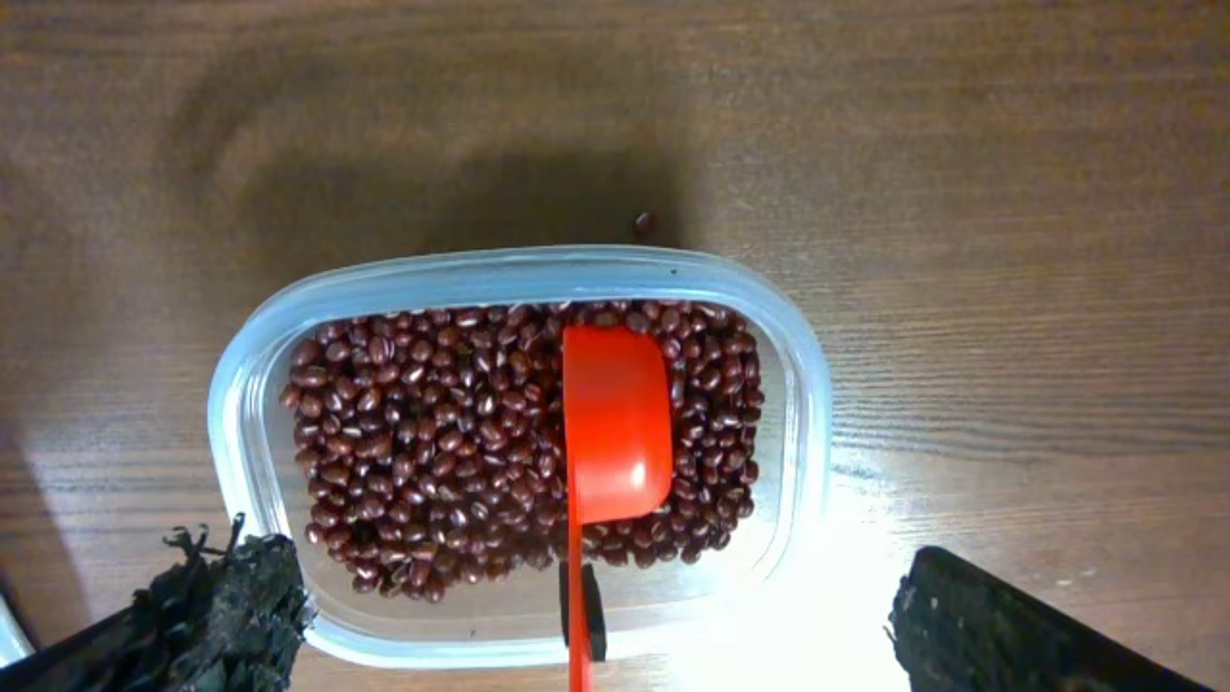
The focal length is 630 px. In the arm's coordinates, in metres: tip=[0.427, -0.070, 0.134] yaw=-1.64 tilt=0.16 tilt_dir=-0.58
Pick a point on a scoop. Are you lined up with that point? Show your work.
Scoop: at (617, 404)
Where the gripper would land: (588, 389)
Offset right in the picture ≈ 0.008 m
Offset up in the picture ≈ -0.004 m
Picture right, in the arm's axes = (cos(yaw), sin(yaw)) = (cos(-1.64), sin(-1.64)) = (-0.069, -0.998)
Picture up, in the arm's axes = (-sin(yaw), cos(yaw)) = (0.998, -0.069)
Move = offset right × picture right + offset up × picture up = 0.008 × (-0.069, -0.998) + (-0.004) × (0.998, -0.069) = (-0.005, -0.008) m
Target = tip + move = (0.427, -0.070) + (-0.005, -0.008) = (0.422, -0.078) m
Length of the move = √((-0.005)² + (-0.008)²) = 0.009 m
Lined up (within 0.02 m)? 0.009 < 0.02, so yes
